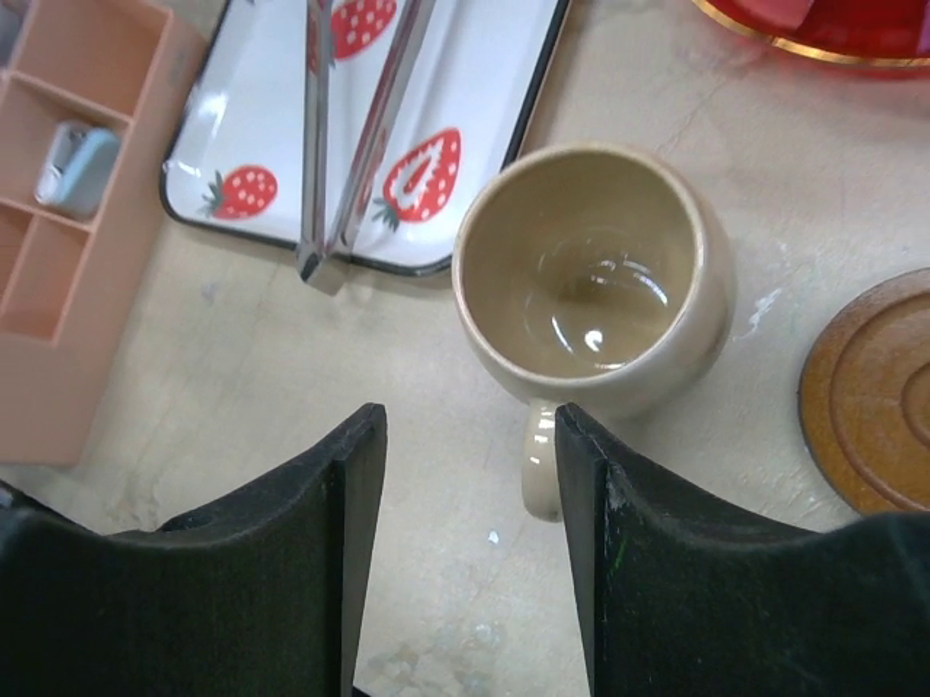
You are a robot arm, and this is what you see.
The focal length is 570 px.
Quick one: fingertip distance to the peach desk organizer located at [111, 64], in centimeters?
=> 44.4 cm
